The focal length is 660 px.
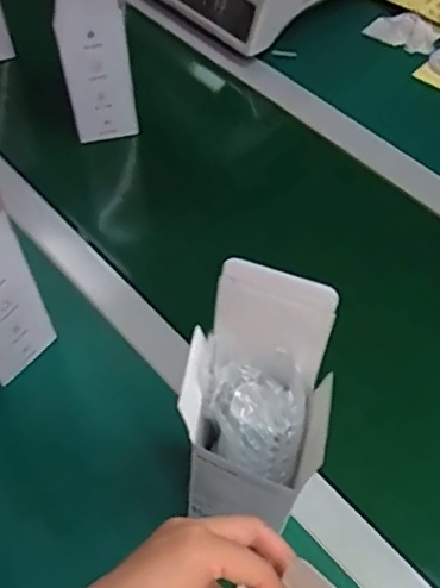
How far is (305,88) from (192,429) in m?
0.614

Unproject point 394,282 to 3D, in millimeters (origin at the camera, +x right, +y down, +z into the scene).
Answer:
(194, -12, 764)

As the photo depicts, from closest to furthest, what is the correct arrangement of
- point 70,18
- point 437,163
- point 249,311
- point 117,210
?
point 249,311 < point 70,18 < point 437,163 < point 117,210

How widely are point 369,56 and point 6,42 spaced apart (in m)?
0.475

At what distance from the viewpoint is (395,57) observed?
884mm

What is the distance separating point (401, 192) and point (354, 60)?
0.241 m

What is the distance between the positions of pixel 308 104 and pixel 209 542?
0.665m

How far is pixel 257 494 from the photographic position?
1.367 feet

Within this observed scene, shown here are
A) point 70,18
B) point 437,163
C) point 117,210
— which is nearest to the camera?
point 70,18

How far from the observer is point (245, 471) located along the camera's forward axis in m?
0.412

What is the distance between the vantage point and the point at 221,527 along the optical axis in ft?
1.123

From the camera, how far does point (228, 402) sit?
41.8 cm

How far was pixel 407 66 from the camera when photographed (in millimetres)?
876

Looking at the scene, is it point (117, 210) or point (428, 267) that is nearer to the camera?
point (428, 267)

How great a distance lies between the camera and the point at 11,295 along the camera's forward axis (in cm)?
53.6

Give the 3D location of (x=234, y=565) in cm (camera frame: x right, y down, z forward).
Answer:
(0.7, 13.1, 31.6)

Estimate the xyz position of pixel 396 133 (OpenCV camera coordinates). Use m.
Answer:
(0.217, -0.198, 0.849)

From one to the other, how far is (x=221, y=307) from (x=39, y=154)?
675 mm

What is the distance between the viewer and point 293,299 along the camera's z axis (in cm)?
38.5

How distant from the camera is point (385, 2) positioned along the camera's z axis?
94.5 cm

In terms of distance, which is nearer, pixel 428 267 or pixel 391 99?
pixel 428 267

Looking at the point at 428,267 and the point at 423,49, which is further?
the point at 423,49

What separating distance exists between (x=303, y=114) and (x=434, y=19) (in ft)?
0.817
